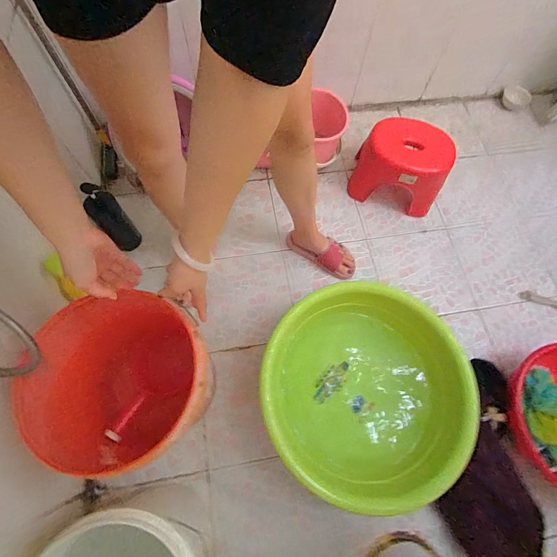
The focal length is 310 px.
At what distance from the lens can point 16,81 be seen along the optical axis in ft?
0.95

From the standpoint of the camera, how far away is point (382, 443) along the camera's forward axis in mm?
744

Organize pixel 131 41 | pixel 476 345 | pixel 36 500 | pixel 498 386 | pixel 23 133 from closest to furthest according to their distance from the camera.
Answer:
pixel 23 133 → pixel 131 41 → pixel 36 500 → pixel 498 386 → pixel 476 345

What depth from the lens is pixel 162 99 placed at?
0.54m

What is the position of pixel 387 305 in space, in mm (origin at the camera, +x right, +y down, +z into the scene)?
(308, 76, 869)

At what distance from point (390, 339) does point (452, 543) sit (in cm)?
48.8

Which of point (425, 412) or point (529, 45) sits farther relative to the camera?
point (529, 45)

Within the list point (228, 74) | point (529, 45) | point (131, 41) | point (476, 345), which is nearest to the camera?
point (228, 74)

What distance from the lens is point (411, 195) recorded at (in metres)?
1.06

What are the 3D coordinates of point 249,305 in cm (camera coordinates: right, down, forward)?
(-9.1, 8.6, 96.3)

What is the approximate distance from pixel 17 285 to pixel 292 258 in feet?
2.29

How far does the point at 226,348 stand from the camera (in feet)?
2.98

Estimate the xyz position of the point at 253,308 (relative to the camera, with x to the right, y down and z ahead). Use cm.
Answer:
(-7.8, 9.5, 95.7)

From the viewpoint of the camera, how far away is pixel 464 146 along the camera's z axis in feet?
4.11

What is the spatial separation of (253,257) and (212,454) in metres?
0.58

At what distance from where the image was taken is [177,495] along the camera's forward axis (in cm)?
74.3

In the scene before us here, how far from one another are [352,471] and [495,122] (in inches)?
55.40

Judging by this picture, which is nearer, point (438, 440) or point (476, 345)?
point (438, 440)

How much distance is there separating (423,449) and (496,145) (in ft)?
4.02

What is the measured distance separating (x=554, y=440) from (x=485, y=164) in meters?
0.98

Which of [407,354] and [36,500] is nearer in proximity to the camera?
[36,500]

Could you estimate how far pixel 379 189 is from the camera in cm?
109.4

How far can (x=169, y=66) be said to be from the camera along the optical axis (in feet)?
1.69
